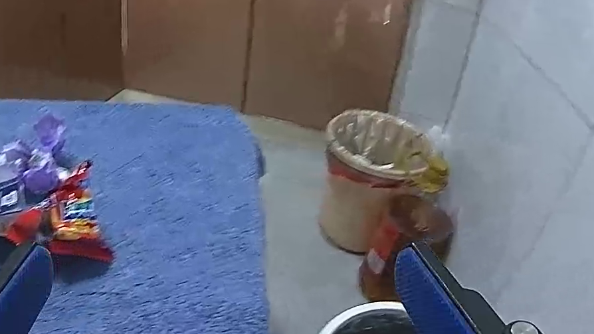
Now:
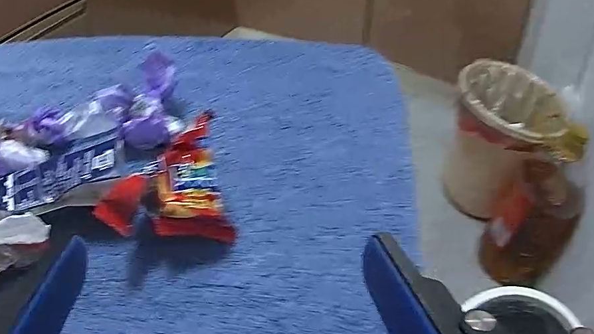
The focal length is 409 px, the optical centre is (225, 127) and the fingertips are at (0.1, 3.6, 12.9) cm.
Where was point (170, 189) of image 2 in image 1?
[60, 219]
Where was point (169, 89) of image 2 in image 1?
[58, 145]
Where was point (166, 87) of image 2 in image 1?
[56, 143]
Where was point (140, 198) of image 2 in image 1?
[38, 226]
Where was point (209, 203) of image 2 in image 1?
[90, 229]
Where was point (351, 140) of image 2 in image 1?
[207, 183]
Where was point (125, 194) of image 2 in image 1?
[27, 223]
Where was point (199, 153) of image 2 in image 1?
[82, 191]
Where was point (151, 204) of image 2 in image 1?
[46, 230]
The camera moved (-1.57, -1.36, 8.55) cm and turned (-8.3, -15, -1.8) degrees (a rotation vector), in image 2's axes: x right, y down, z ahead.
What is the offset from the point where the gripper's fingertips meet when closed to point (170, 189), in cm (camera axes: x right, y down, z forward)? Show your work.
Match in image 1: (60, 219)
Lens distortion: too large to triangulate
Estimated depth ≈ 23.9 cm
Right of the camera = (x − centre x) × depth / focal length = (170 − 225) × 23.9 / 409 = -3.2 cm
Down from the camera = (y − centre y) × depth / focal length = (189 − 127) × 23.9 / 409 = 3.6 cm
Offset = (right, down, depth) − fingertips = (-3.2, 3.6, 23.9) − (0.1, 3.6, 12.9) = (-3.3, 0.0, 11.0) cm
Between the fingers? no
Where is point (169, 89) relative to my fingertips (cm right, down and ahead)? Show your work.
Match in image 1: (58, 145)
Lens distortion: small
Without the rotation = (58, 145) rotated by (8.3, 15, 1.8) degrees = (173, 83)
Parallax in y = 83 − 89 = -6 px, too small to triangulate
Estimated depth ≈ 35.6 cm
Right of the camera = (x − centre x) × depth / focal length = (169 − 225) × 35.6 / 409 = -4.9 cm
Down from the camera = (y − centre y) × depth / focal length = (89 − 127) × 35.6 / 409 = -3.3 cm
Offset = (right, down, depth) − fingertips = (-4.9, -3.3, 35.6) − (0.1, 3.6, 12.9) = (-5.0, -6.9, 22.7) cm
Between the fingers? no
